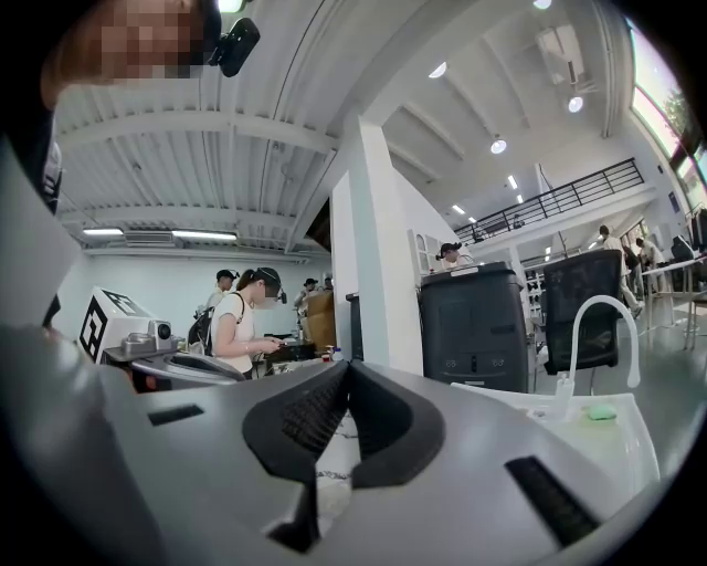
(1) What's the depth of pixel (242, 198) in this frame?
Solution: 2115 mm
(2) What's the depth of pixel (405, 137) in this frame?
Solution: 3768 mm
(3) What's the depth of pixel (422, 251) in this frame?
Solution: 2163 mm
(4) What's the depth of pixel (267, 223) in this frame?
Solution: 2628 mm
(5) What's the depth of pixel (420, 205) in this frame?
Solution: 2713 mm
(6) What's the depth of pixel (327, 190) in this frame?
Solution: 1951 mm
